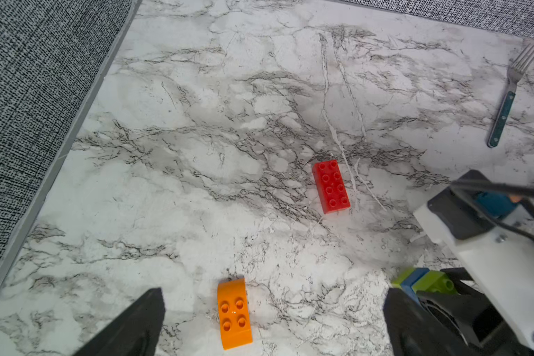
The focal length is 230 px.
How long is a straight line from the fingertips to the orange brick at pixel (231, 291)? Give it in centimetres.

approx. 18.4 cm

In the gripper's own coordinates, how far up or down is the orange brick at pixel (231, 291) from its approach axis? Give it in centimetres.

down: 14.2 cm

